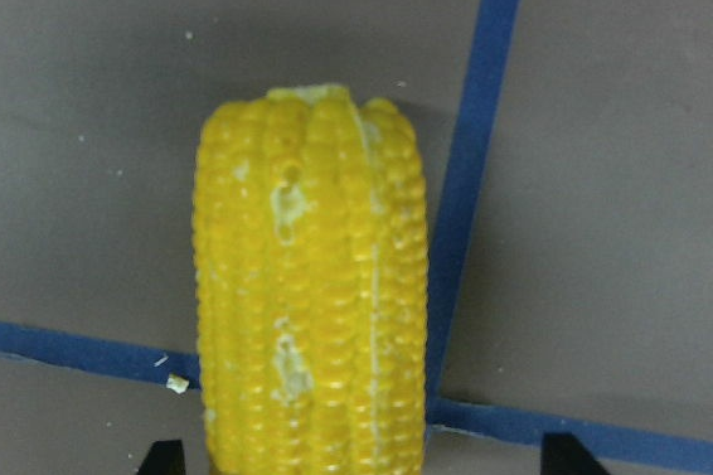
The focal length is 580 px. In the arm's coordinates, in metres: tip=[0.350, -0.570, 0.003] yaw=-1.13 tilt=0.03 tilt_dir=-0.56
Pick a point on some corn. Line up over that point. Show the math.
Corn: at (310, 328)
Going straight down, the gripper lands at: (358, 449)
Error right in the image ≈ -0.013 m
Error up in the image ≈ 0.046 m
Image right, in the arm's axes = (cos(yaw), sin(yaw)) = (cos(-1.13), sin(-1.13)) = (0.427, -0.904)
Image up, in the arm's axes = (-sin(yaw), cos(yaw)) = (0.904, 0.427)
Move = error right · image right + error up · image up = -0.013 · (0.427, -0.904) + 0.046 · (0.904, 0.427) = (0.036, 0.031) m
Goal = tip + move = (0.350, -0.570) + (0.036, 0.031) = (0.386, -0.539) m
Length of the move = √(0.036² + 0.031²) = 0.048 m
Lined up before the move (within 0.02 m)? 0.048 ≥ 0.02, so no
